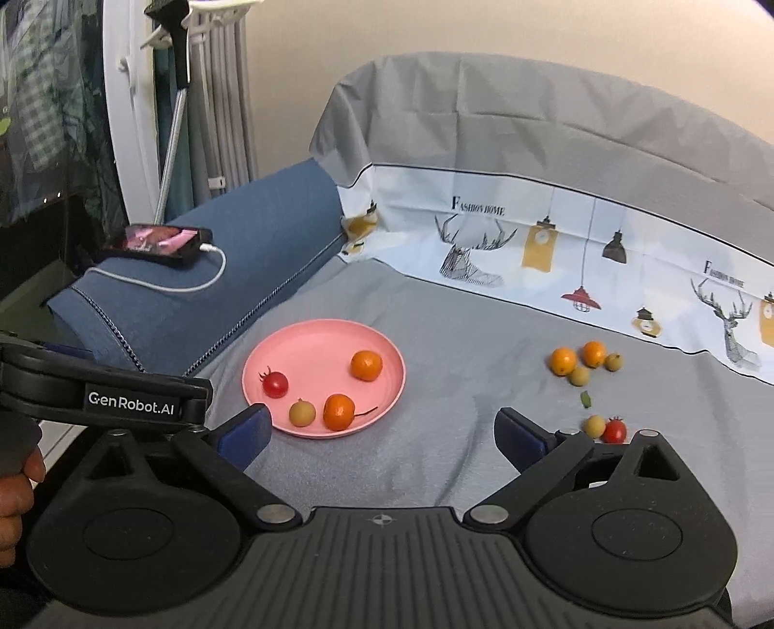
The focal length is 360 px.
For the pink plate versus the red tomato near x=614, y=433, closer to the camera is the red tomato.
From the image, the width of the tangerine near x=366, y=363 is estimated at 39 mm.
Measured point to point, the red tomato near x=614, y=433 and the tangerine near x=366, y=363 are 314 mm apart.
